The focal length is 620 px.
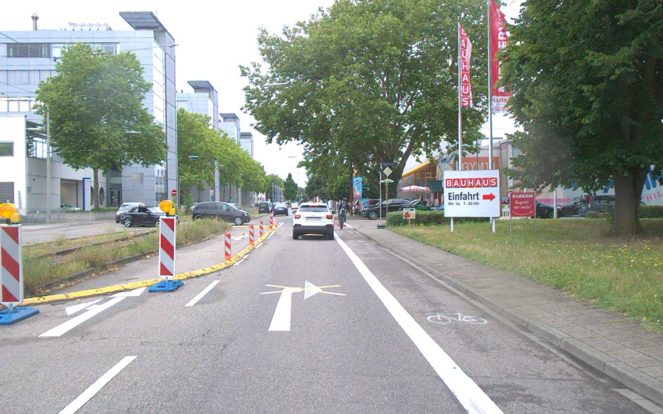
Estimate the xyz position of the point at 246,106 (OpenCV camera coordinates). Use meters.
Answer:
(-7.68, -8.71, 56.32)

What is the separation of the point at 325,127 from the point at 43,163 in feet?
108

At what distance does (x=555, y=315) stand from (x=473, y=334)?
4.59 feet

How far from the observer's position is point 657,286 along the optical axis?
8320 mm

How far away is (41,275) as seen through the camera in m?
10.8

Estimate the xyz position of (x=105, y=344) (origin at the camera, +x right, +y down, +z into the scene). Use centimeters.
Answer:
(-256, 148, 704)

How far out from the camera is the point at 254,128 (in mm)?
57393

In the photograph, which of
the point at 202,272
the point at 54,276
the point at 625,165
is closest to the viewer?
the point at 54,276

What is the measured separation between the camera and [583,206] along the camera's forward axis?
147 ft

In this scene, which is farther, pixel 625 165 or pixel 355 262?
pixel 625 165

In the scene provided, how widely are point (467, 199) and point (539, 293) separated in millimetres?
18361

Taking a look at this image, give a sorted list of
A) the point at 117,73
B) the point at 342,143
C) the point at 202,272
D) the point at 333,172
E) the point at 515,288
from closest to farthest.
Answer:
the point at 515,288 < the point at 202,272 < the point at 342,143 < the point at 333,172 < the point at 117,73

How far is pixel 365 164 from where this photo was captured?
5504 centimetres

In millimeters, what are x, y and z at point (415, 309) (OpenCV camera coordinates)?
(1219, 1431, 9106)

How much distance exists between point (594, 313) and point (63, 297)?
26.5 ft

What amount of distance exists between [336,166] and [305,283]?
47.2 m

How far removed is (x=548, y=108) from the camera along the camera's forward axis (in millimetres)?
20681

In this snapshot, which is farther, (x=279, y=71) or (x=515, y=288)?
(x=279, y=71)

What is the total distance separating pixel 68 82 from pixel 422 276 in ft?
210

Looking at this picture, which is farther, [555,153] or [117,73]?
[117,73]

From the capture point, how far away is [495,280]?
11.5 metres

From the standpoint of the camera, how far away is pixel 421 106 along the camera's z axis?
5071 cm

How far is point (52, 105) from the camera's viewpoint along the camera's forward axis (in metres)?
62.1
